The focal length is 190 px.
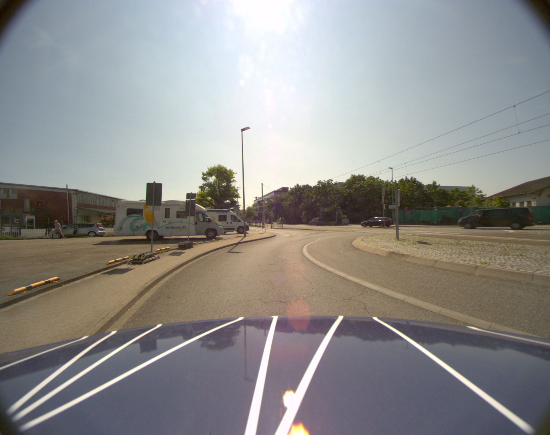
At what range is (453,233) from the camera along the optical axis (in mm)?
15286

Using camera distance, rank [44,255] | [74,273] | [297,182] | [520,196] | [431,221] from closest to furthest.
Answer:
1. [74,273]
2. [44,255]
3. [431,221]
4. [520,196]
5. [297,182]

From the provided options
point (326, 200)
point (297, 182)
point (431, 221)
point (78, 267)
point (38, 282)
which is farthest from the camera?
point (297, 182)

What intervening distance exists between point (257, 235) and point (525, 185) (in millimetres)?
48990

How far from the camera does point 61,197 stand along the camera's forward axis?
33553 millimetres

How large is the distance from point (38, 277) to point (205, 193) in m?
38.3

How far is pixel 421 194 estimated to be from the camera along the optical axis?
4979 cm

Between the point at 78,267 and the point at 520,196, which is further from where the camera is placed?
the point at 520,196

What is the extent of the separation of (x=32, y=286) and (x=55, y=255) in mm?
5165

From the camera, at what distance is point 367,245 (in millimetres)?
8829

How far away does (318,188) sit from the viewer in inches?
1869

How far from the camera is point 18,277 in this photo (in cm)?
501

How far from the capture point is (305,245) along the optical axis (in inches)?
447

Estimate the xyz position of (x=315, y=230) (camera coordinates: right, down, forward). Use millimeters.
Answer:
(5057, 1385, 24791)

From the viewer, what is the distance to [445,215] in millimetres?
25975

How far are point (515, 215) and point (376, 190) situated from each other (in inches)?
1159

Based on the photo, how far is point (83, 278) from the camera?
16.9 ft

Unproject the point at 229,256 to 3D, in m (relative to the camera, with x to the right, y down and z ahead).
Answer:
(-2.22, 1.74, 9.21)

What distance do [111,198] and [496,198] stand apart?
81.0 metres

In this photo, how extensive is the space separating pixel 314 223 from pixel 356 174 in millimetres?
16259

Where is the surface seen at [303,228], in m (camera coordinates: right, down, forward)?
(4.19, 1.40, 29.52)

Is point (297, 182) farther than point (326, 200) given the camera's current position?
Yes

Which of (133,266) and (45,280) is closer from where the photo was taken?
(45,280)
